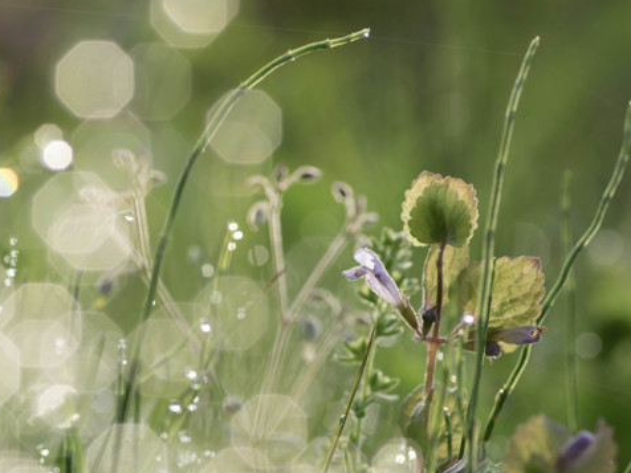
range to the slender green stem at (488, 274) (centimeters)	30.5
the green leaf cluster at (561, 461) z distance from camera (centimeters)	30.6
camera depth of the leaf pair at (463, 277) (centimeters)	33.6
